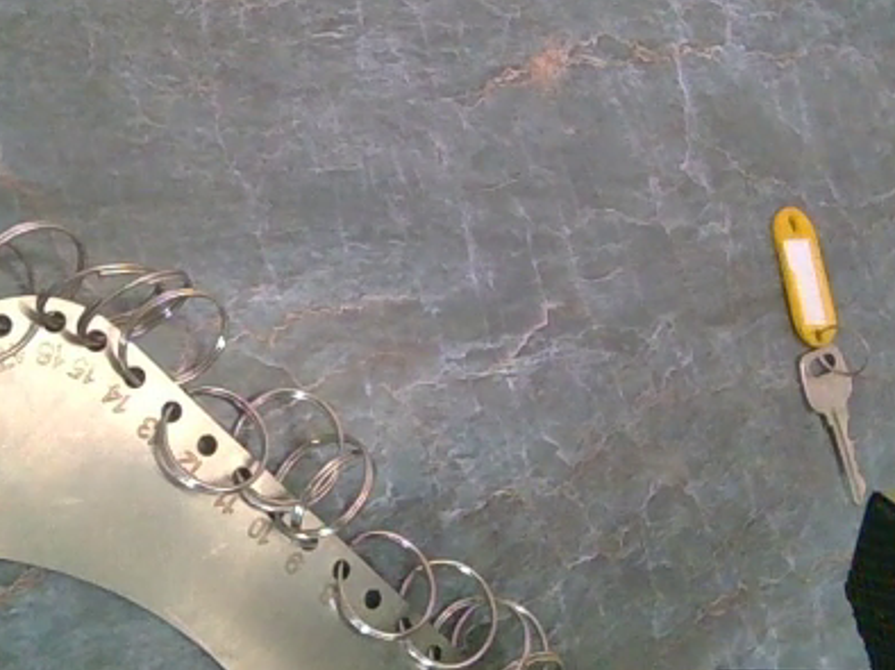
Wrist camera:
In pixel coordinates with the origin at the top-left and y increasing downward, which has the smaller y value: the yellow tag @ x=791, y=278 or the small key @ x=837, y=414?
the yellow tag
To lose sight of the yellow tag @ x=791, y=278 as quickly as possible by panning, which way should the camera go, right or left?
left
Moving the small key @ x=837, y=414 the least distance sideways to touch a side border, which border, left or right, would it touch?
right
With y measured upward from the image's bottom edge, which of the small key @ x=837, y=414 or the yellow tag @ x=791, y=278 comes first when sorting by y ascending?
the small key
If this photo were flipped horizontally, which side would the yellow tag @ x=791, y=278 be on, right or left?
left
